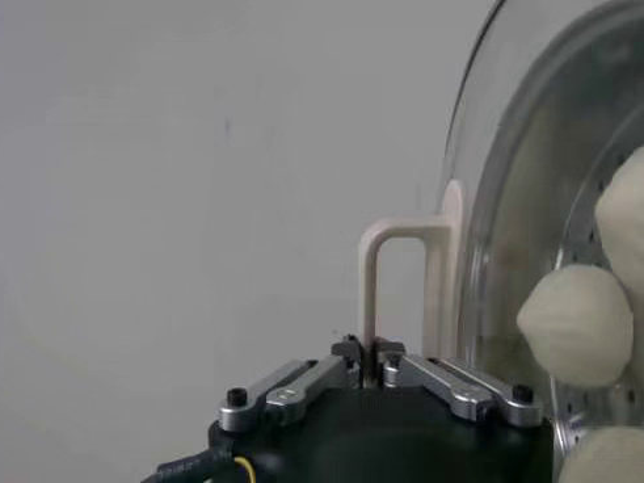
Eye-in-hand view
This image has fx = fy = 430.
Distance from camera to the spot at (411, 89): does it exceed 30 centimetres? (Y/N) Y
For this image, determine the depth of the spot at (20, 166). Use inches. 19.9 inches
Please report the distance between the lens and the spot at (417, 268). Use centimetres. 48.9 centimetres
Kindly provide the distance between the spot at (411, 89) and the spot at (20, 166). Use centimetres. 44.9 centimetres
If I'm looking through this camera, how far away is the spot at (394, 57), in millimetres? 461 millimetres
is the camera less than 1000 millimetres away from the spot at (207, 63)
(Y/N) Y
